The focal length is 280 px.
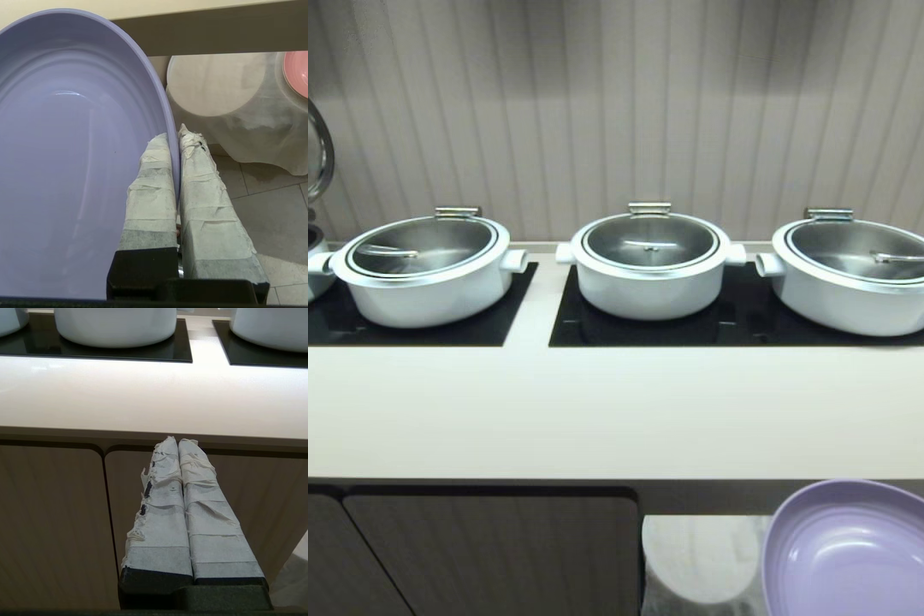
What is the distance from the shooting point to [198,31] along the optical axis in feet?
0.955

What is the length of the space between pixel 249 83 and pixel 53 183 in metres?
0.604

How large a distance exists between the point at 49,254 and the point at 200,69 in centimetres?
65.4

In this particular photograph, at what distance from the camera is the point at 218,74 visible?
2.317ft

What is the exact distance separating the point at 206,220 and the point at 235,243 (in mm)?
12

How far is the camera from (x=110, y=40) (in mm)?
155

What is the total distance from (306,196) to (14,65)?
1.059m

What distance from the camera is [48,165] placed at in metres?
0.179

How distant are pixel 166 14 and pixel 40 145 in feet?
0.599

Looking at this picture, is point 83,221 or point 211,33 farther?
point 211,33

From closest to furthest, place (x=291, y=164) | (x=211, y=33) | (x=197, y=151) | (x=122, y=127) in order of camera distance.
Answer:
1. (x=197, y=151)
2. (x=122, y=127)
3. (x=211, y=33)
4. (x=291, y=164)

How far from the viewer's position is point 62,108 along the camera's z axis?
0.181 metres

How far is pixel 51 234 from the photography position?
16.9 centimetres

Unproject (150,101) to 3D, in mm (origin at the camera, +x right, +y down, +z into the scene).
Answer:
(-2, -28, 148)

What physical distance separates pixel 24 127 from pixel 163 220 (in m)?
0.143

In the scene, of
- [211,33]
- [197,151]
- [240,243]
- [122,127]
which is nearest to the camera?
[240,243]

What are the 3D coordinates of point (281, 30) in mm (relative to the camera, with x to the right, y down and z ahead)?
(123, -119, 266)

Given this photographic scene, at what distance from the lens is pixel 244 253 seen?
0.078m

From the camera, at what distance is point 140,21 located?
29.2cm

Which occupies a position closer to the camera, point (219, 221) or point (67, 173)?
point (219, 221)

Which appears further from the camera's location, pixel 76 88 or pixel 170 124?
pixel 76 88

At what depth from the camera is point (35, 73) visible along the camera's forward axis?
0.190 meters

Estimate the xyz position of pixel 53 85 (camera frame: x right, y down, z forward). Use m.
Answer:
(-0.068, -0.046, 0.185)
